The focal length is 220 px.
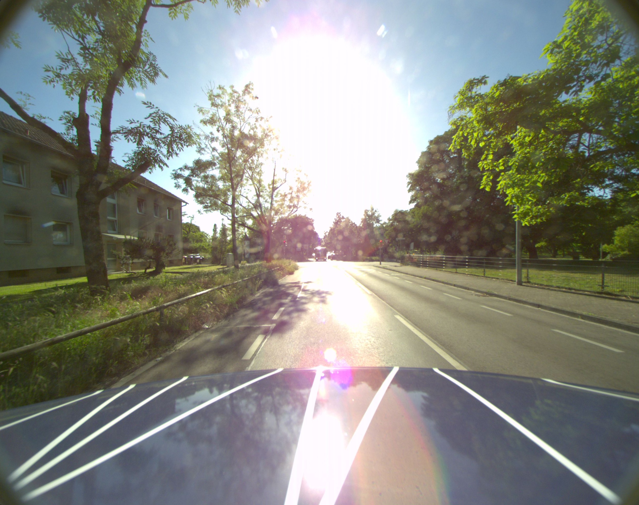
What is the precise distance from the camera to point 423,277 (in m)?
14.5

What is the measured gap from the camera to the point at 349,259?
53124 millimetres

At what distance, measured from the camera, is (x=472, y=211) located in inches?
777

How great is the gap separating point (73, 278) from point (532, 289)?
2373 centimetres

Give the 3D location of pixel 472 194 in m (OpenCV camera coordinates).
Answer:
(13.40, -5.33, 19.86)

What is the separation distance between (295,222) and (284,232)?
4954 millimetres

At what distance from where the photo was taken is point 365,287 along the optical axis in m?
10.8

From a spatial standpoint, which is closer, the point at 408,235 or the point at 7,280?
the point at 7,280

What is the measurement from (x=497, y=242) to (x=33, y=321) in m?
22.0

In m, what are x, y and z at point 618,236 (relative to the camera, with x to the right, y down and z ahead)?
(24.23, -1.49, 18.28)

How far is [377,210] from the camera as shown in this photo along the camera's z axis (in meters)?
63.2

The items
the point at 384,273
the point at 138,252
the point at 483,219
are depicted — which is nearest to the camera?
the point at 138,252

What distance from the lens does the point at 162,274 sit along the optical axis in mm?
14576

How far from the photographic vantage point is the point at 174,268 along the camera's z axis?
20808 mm

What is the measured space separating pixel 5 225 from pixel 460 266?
26784 mm

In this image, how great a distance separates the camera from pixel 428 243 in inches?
899

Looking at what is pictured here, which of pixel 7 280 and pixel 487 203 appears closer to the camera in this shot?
pixel 7 280

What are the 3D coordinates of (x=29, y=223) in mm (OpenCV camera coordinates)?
(-14680, -1574, 11300)

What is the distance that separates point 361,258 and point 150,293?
160ft

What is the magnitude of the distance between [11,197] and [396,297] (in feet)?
59.3

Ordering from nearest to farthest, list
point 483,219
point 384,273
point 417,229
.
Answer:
point 384,273 → point 483,219 → point 417,229

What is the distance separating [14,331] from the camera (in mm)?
3678
